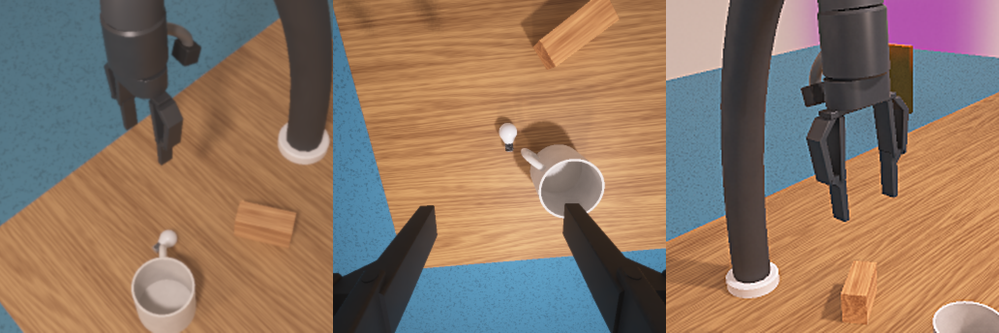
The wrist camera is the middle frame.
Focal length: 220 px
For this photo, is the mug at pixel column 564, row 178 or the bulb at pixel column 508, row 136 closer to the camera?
the bulb
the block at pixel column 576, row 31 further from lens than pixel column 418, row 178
nope
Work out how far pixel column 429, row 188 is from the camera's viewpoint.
approximately 399 mm
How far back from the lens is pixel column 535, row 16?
approximately 314 mm
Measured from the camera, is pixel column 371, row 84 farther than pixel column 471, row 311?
nope
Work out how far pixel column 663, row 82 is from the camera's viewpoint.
approximately 348 mm
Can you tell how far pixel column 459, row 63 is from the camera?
approximately 332 mm
